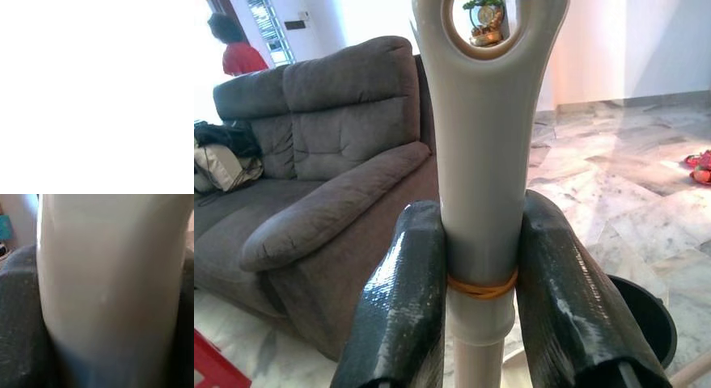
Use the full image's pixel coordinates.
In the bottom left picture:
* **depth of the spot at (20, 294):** 6 cm
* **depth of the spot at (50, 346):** 6 cm
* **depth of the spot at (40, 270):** 6 cm
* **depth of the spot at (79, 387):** 6 cm
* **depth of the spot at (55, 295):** 6 cm
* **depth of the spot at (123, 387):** 6 cm
